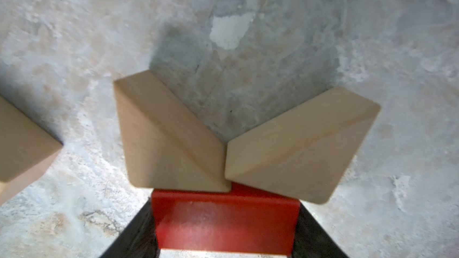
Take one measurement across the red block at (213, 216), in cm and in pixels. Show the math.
Actual size ≈ 6.0 cm
Edges: (152, 213), (297, 221)
Size in pixels = sqrt((297 - 152)^2 + (221 - 213)^2) = 145 px
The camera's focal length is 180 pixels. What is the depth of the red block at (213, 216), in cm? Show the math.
Depth = focal length * actual size / size in pixels = 180 * 6.0 / 145 = 7.4 cm
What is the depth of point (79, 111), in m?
0.096
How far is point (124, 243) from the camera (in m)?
0.062
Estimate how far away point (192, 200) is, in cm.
7.3
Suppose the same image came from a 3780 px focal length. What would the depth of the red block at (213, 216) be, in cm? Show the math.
Depth = focal length * actual size / size in pixels = 3780 * 6.0 / 145 = 156.4 cm
